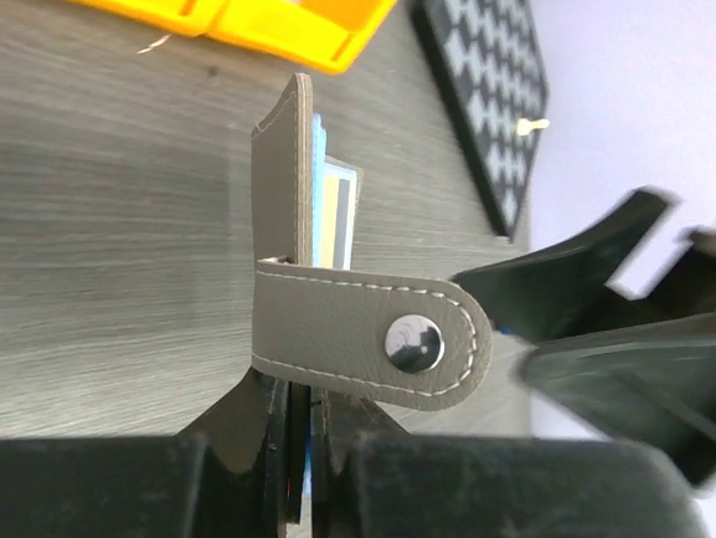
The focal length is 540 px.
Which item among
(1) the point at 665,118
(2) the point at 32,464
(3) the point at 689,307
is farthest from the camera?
(1) the point at 665,118

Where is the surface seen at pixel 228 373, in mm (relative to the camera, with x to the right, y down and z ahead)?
(-75, 60, 302)

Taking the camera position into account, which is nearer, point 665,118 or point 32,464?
point 32,464

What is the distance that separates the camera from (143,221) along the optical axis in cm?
25.6

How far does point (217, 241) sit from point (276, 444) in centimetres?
22.6

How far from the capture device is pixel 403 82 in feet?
1.623

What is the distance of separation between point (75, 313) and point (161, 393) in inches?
2.47

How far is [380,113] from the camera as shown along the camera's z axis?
456 mm

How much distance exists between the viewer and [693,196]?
2.452ft

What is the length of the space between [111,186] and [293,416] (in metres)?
0.183

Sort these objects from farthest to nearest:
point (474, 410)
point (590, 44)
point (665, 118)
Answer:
point (590, 44) → point (665, 118) → point (474, 410)

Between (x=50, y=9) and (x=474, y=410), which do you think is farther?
(x=474, y=410)

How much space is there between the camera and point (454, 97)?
1.833ft

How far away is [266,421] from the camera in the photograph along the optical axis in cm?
8.5

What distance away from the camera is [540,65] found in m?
0.815

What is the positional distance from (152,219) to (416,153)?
308 millimetres

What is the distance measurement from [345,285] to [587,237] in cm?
23.3

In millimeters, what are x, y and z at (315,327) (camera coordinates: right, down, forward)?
(-8, 10, 93)

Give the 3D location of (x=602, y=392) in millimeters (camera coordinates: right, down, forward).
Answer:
(89, 45, 203)

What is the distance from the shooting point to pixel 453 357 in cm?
8.3

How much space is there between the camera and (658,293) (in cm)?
27.6

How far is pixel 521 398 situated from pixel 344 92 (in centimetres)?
54.9

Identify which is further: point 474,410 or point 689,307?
point 474,410
